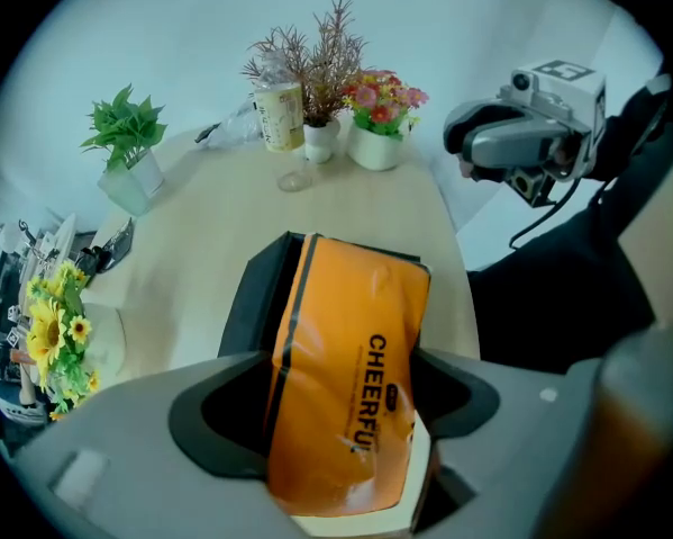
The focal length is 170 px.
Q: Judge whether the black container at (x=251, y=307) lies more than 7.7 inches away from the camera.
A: no
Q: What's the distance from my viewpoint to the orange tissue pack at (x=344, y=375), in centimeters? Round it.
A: approximately 7 centimeters
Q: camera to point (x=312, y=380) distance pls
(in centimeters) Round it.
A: approximately 7 centimeters
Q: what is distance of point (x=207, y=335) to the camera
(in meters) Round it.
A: approximately 0.19 meters
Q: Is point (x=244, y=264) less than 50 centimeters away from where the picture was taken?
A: yes
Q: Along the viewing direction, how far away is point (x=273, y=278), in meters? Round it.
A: approximately 0.13 meters
